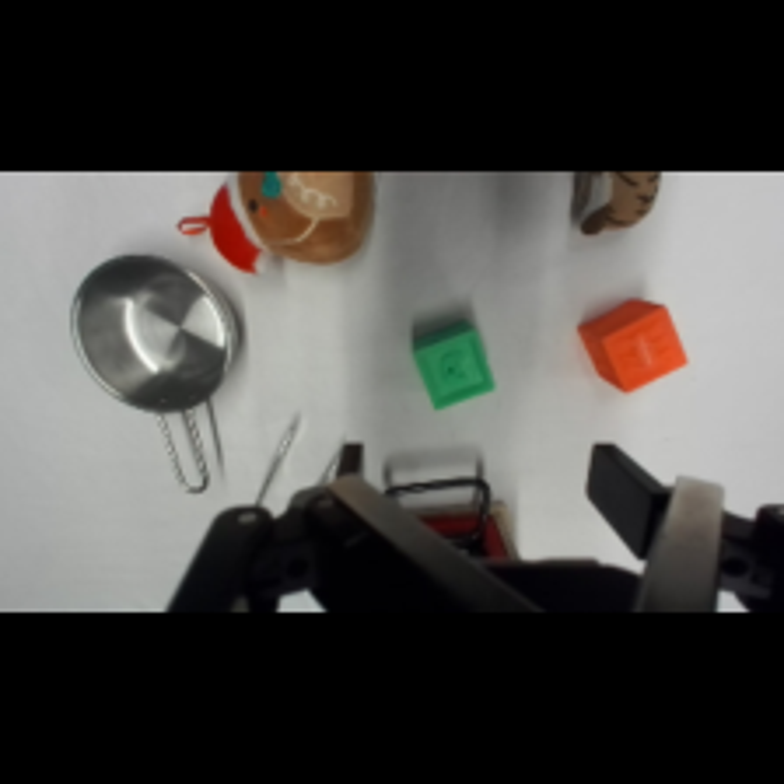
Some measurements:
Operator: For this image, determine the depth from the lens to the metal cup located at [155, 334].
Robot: Around 39.7 centimeters.
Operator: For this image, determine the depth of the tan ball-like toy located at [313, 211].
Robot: Around 29.2 centimeters.
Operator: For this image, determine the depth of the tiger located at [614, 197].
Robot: Around 30.7 centimeters.
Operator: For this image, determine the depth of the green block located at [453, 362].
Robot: Around 35.5 centimeters.
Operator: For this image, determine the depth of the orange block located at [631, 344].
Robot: Around 33.8 centimeters.
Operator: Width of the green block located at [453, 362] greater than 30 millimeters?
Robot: Yes
